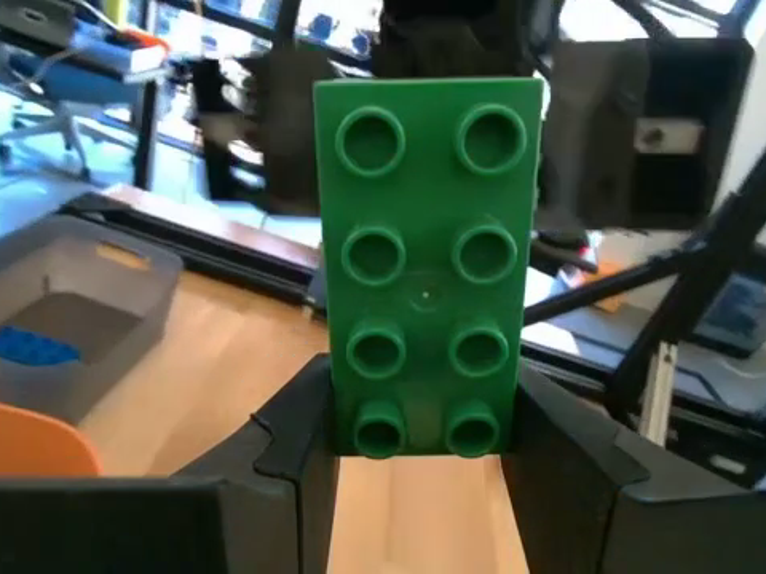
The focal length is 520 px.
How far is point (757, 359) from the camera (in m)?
3.30
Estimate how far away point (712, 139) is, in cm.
17.4
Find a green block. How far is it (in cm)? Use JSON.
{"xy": [426, 142], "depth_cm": 7.5}
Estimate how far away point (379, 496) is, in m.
0.44
